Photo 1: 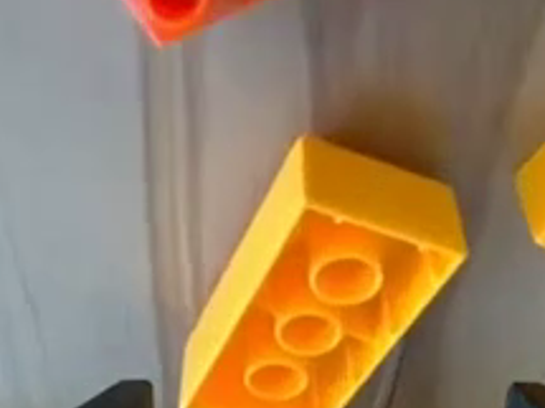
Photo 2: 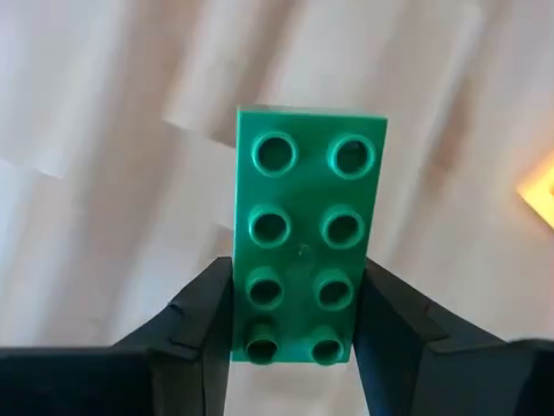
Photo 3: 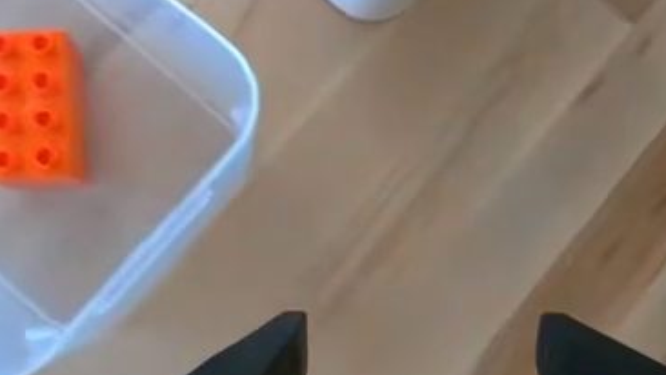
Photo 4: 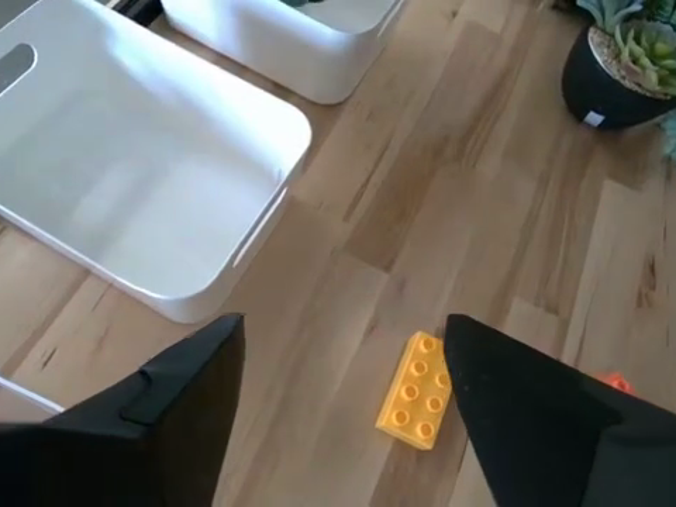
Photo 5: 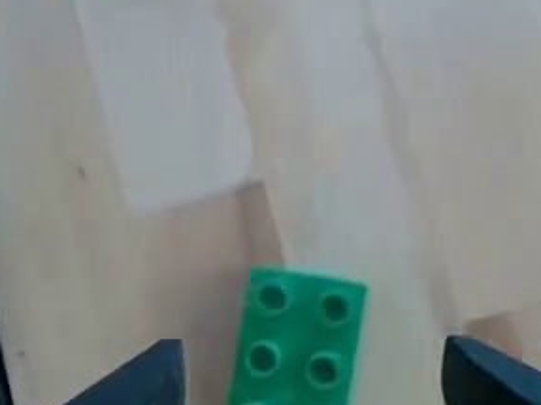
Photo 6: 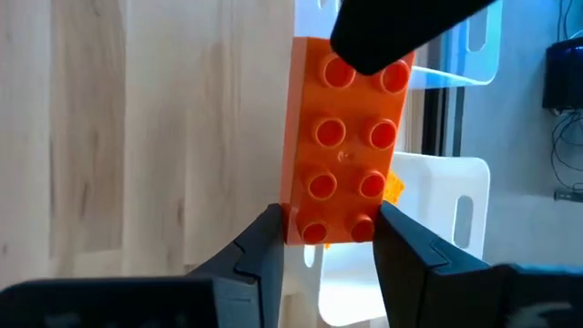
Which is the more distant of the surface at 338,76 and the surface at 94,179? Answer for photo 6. Looks like the surface at 94,179.
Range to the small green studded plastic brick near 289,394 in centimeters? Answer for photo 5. Around 15.5cm.
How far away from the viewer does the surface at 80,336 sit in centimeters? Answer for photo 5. The camera is 18.5cm from the surface at 80,336.
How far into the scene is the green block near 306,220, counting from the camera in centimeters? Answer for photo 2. About 8.3cm.
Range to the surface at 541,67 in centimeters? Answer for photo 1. It's about 13.9cm away.
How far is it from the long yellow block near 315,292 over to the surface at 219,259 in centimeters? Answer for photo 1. Close to 2.8cm.
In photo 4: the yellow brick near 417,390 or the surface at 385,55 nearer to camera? That's the yellow brick near 417,390.
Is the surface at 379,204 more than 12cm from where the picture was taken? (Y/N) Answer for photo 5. Y
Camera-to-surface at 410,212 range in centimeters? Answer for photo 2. 19.0cm.
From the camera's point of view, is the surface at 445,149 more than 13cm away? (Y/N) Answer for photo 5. Y
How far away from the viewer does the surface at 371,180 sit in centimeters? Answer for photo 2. 8.1cm or so.
